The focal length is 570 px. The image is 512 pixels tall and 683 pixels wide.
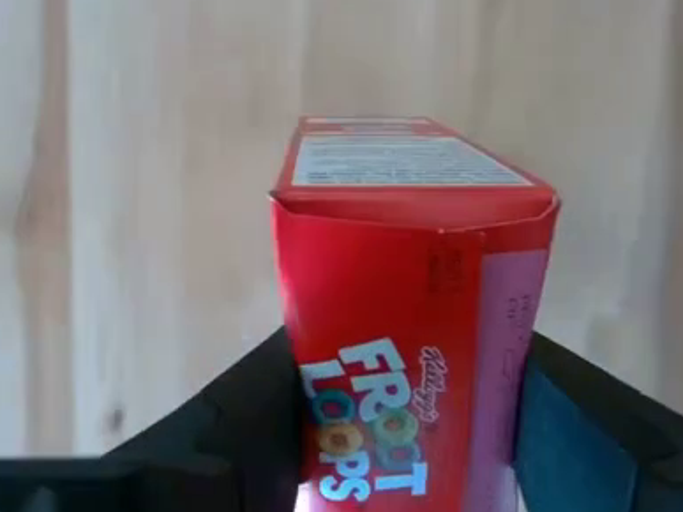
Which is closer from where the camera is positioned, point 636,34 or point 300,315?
point 300,315

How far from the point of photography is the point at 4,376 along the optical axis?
0.776 feet

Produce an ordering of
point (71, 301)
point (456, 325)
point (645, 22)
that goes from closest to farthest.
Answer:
point (456, 325) → point (645, 22) → point (71, 301)

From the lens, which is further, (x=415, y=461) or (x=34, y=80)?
(x=34, y=80)

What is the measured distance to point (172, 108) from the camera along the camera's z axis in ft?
0.705

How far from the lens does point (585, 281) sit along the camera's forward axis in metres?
0.224

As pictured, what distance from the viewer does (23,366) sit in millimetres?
236

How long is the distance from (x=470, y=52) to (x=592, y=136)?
2.22 inches

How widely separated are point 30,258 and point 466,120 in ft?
0.581

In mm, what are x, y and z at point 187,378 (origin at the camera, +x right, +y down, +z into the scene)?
(-62, 50, 235)

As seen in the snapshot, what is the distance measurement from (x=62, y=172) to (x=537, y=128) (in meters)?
0.181

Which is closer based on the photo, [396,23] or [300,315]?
[300,315]

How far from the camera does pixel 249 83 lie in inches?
8.37

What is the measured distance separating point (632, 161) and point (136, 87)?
0.189 metres

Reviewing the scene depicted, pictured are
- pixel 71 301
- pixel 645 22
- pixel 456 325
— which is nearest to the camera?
pixel 456 325

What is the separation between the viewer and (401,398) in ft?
0.275

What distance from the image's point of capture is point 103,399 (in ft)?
0.780

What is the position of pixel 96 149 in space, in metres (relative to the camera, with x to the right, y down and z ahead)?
(-0.093, -0.040, 0.218)

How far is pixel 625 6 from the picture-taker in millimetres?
204

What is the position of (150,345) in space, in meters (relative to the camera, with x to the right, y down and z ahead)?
(-0.077, 0.036, 0.233)

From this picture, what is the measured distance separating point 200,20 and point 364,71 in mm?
63

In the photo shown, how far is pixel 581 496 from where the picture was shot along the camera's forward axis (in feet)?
0.231

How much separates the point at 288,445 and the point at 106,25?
7.44 inches
